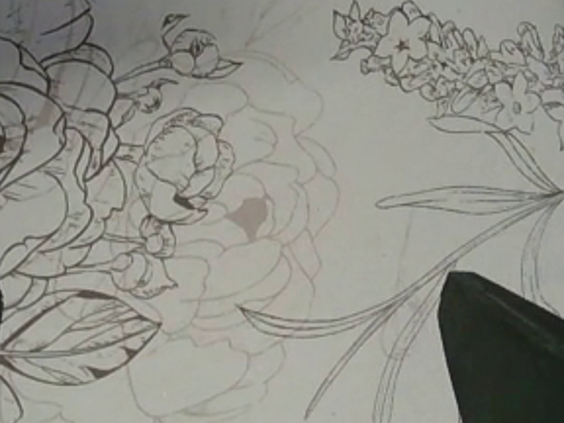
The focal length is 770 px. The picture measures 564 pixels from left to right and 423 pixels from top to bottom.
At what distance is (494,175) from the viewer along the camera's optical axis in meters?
0.271

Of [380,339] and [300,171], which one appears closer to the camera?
[300,171]

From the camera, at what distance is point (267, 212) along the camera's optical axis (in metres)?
0.229

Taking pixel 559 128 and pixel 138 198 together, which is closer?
pixel 138 198

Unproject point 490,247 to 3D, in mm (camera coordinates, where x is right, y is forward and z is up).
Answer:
(73, 277, -13)

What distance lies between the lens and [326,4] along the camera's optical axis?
22.5 centimetres

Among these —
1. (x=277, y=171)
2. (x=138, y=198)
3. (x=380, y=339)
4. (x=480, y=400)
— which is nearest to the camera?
(x=480, y=400)

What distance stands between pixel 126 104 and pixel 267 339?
0.280 feet

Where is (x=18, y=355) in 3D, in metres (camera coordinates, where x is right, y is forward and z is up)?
(-0.070, 0.199, -0.038)

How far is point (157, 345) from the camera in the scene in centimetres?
21.9

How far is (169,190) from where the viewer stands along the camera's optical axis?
0.694 ft

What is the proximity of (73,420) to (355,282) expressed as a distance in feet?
0.318

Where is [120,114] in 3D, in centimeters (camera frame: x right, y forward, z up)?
(-4.3, 20.0, 2.6)

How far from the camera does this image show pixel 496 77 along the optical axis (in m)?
0.263

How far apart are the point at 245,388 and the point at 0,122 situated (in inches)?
4.31

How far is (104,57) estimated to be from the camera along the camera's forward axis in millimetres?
195

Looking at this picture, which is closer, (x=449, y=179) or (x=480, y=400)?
(x=480, y=400)

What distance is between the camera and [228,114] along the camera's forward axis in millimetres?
216

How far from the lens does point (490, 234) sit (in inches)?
10.85

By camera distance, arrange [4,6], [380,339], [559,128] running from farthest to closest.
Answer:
[559,128] > [380,339] > [4,6]

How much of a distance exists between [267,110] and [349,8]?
40mm

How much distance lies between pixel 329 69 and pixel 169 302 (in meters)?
0.083

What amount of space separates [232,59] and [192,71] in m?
0.012
